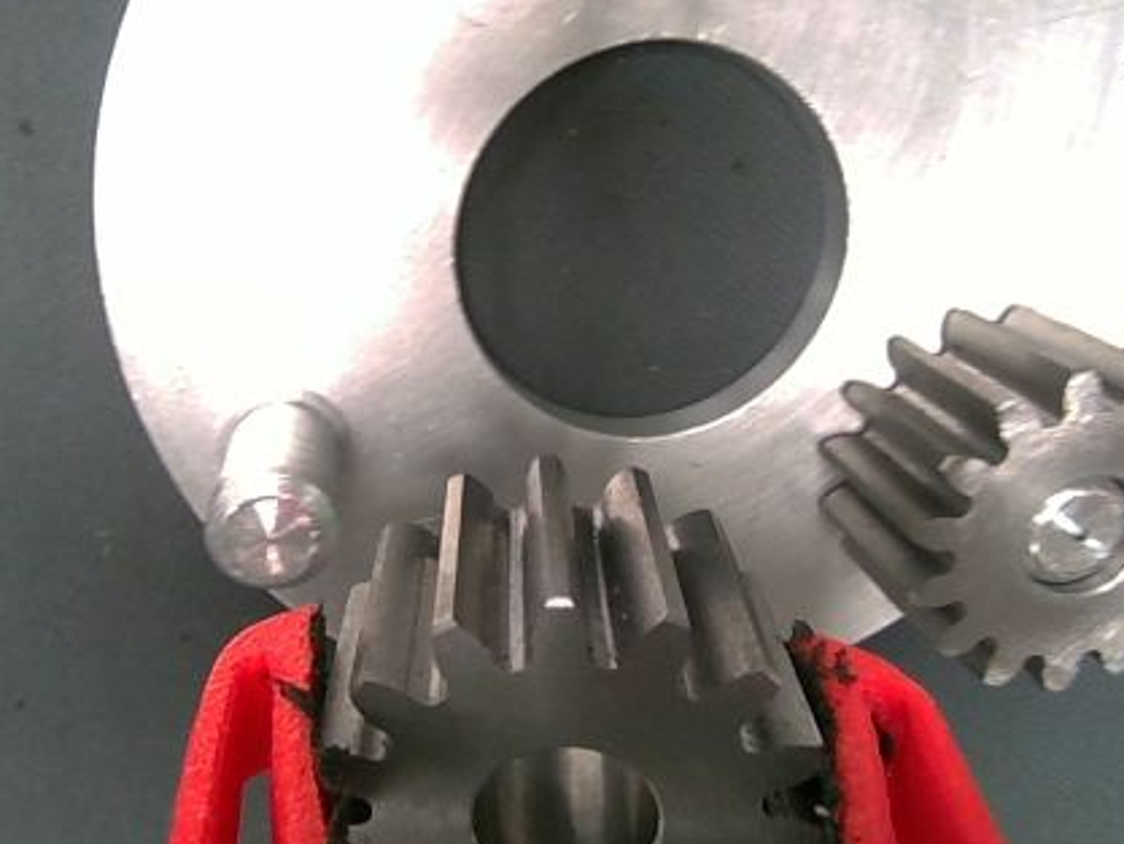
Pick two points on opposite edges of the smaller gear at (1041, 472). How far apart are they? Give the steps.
Physical size ≈ 4.1 cm
Endpoints: (964, 659), (1096, 340)
Apparent size = √((1096 − 964)² + (659 − 340)²) = 345 px
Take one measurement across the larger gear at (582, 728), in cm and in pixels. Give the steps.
Physical size ≈ 3.8 cm
Endpoints: (334, 770), (802, 692)
Apparent size = √((802 − 334)² + (770 − 692)²) = 474 px
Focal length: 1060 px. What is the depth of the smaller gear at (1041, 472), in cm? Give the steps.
Depth = focal length × physical size ÷ apparent size = 1060 × 4.1 ÷ 345 = 12.6 cm
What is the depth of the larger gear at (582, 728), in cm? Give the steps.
Depth = focal length × physical size ÷ apparent size = 1060 × 3.8 ÷ 474 = 8.5 cm
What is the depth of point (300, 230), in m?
0.133
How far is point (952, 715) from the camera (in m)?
0.175
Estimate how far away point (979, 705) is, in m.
0.175
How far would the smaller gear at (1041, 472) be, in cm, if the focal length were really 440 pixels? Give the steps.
Depth = focal length × physical size ÷ apparent size = 440 × 4.1 ÷ 345 = 5.2 cm
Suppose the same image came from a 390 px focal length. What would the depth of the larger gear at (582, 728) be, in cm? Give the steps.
Depth = focal length × physical size ÷ apparent size = 390 × 3.8 ÷ 474 = 3.1 cm
